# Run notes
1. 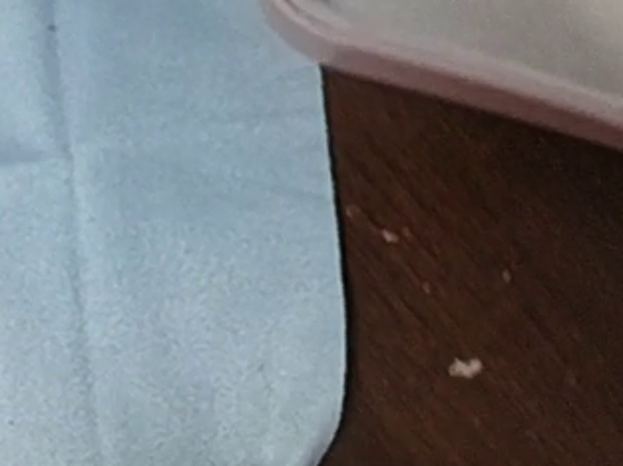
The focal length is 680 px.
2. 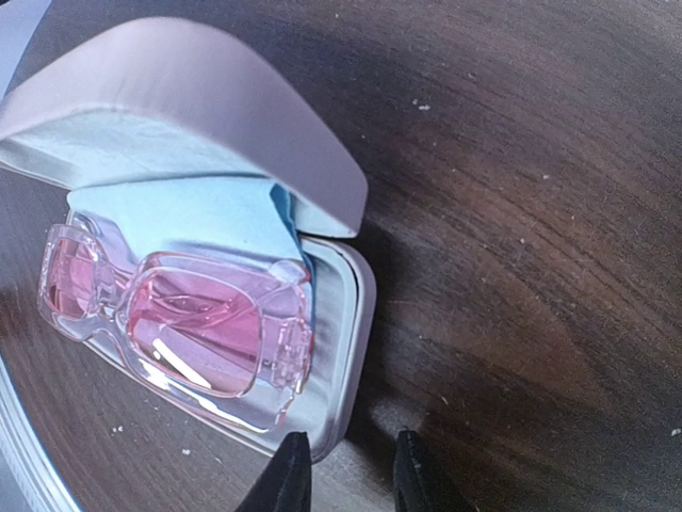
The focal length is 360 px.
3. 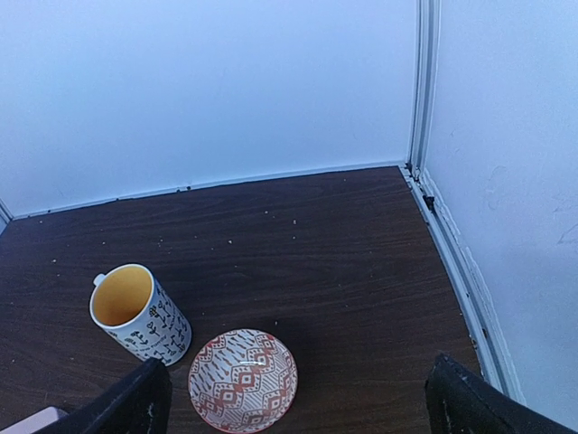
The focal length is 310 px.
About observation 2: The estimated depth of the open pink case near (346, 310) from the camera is 9.4 centimetres.
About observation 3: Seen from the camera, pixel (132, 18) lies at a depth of 40.6 centimetres.
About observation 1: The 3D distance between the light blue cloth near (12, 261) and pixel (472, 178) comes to 7.1 centimetres.
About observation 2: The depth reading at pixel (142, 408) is 14.0 centimetres.
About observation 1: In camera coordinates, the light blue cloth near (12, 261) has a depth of 9.6 centimetres.
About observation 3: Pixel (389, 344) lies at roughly 34.1 centimetres from the camera.
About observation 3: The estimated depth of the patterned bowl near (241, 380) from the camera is 31.8 centimetres.
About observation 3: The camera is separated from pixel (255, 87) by 51.1 centimetres.
